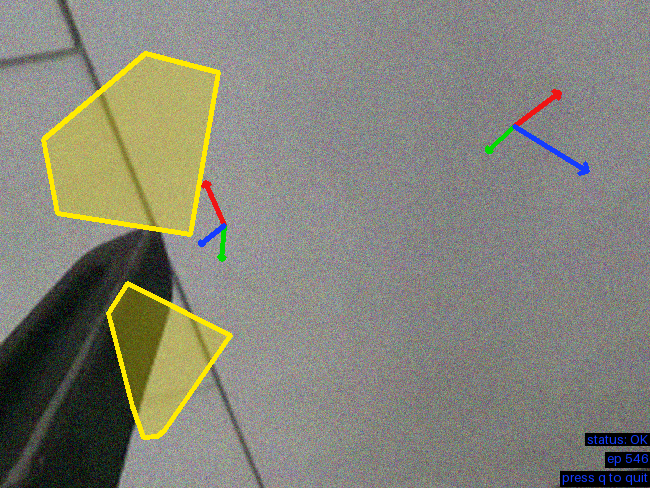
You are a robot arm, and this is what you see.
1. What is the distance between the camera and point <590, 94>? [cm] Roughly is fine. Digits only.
36
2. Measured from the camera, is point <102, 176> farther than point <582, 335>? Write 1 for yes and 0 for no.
0
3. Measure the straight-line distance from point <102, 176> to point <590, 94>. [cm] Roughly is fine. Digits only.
20
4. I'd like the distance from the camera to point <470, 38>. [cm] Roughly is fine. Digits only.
33
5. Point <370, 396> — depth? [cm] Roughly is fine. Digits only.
51
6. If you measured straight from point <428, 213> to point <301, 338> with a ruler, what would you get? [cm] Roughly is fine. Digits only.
10
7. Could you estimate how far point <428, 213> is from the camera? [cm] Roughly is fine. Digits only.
40
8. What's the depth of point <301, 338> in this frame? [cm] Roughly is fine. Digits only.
46
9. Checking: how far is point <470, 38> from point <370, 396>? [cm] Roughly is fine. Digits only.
25
